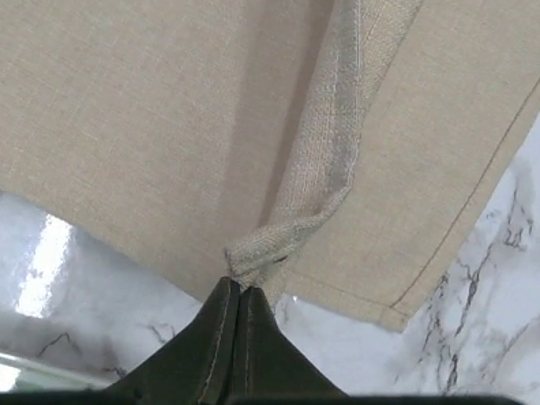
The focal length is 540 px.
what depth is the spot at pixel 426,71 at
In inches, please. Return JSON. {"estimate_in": 9.3}
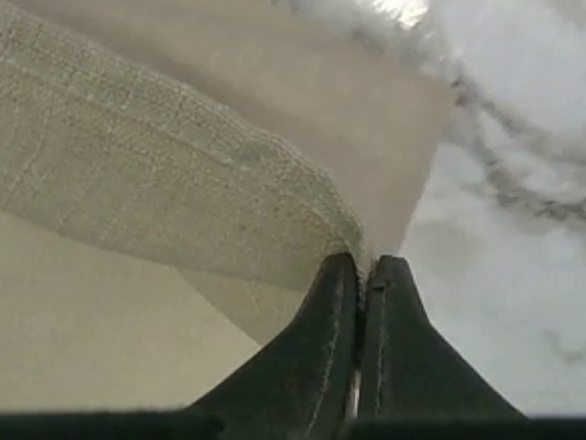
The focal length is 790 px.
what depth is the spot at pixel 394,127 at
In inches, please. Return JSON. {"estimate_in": 10.6}
